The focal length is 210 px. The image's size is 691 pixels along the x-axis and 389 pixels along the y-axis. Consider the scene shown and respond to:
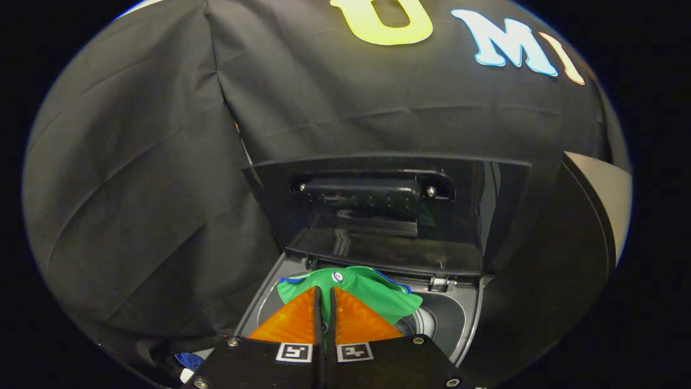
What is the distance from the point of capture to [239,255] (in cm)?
69.1

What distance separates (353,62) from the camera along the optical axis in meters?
0.548

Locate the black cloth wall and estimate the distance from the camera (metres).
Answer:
(158,174), 0.436 metres

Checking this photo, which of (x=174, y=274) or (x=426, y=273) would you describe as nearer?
(x=426, y=273)

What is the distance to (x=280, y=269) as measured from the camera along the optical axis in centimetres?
35.4

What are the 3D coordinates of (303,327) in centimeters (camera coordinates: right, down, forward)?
(-2.1, 7.9, 8.7)

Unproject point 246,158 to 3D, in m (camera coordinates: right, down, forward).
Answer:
(-0.363, -0.156, 0.707)

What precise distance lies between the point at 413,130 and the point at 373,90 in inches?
7.84

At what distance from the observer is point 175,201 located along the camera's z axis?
494 mm

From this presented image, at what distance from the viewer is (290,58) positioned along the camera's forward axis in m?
0.538

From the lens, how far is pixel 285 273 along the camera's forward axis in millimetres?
345

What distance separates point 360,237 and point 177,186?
23.13 inches

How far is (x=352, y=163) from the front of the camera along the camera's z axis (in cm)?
22.8

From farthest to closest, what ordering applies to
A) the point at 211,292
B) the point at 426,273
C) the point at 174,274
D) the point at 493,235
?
the point at 211,292, the point at 174,274, the point at 426,273, the point at 493,235

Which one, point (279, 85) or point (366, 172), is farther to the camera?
point (279, 85)

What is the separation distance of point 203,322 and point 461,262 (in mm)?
884

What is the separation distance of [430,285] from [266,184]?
30.5 cm

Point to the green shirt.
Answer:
[375,295]

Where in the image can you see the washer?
[458, 327]

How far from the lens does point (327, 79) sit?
58.7 centimetres
